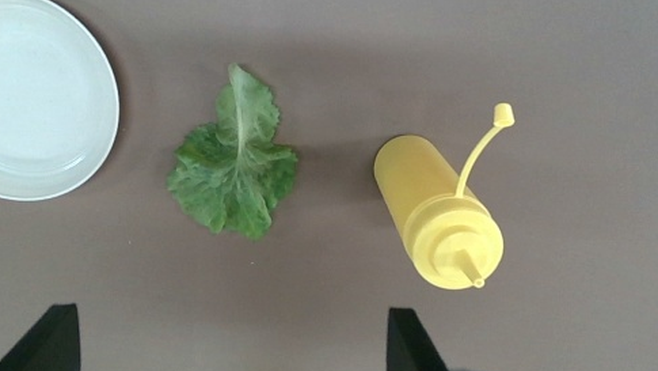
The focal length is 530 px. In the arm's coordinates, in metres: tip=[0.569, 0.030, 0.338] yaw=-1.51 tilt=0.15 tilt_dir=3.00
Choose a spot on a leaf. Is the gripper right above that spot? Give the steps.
Leaf: pixel (232, 175)
Spot straight below the gripper: (268, 101)
Error right in the image ≈ -0.034 m
Error up in the image ≈ -0.070 m
Image right, in the arm's axes = (cos(yaw), sin(yaw)) = (cos(-1.51), sin(-1.51)) = (0.061, -0.998)
Image up, in the arm's axes = (-sin(yaw), cos(yaw)) = (0.998, 0.061)
Move = error right × image right + error up × image up = -0.034 × (0.061, -0.998) + (-0.070) × (0.998, 0.061) = (-0.072, 0.030) m
Goal = tip + move = (0.569, 0.030) + (-0.072, 0.030) = (0.497, 0.060) m
Distance to move = √((-0.072)² + 0.030²) = 0.078 m
Lined up (within 0.02 m)? 0.078 ≥ 0.02, so no
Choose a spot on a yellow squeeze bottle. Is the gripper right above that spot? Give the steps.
Yellow squeeze bottle: pixel (452, 239)
Spot straight below the gripper: (268, 101)
Error right in the image ≈ 0.124 m
Error up in the image ≈ -0.060 m
Image right, in the arm's axes = (cos(yaw), sin(yaw)) = (cos(-1.51), sin(-1.51)) = (0.061, -0.998)
Image up, in the arm's axes = (-sin(yaw), cos(yaw)) = (0.998, 0.061)
Move = error right × image right + error up × image up = 0.124 × (0.061, -0.998) + (-0.060) × (0.998, 0.061) = (-0.052, -0.127) m
Goal = tip + move = (0.569, 0.030) + (-0.052, -0.127) = (0.517, -0.097) m
Distance to move = √((-0.052)² + (-0.127)²) = 0.137 m
Lined up (within 0.02 m)? 0.137 ≥ 0.02, so no
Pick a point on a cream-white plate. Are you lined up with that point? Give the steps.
Cream-white plate: pixel (12, 97)
Spot straight below the gripper: (268, 101)
Error right in the image ≈ -0.240 m
Error up in the image ≈ 0.005 m
Image right, in the arm's axes = (cos(yaw), sin(yaw)) = (cos(-1.51), sin(-1.51)) = (0.061, -0.998)
Image up, in the arm's axes = (-sin(yaw), cos(yaw)) = (0.998, 0.061)
Move = error right × image right + error up × image up = -0.240 × (0.061, -0.998) + 0.005 × (0.998, 0.061) = (-0.010, 0.240) m
Goal = tip + move = (0.569, 0.030) + (-0.010, 0.240) = (0.559, 0.270) m
Distance to move = √((-0.010)² + 0.240²) = 0.240 m
Lined up (within 0.02 m)? 0.240 ≥ 0.02, so no
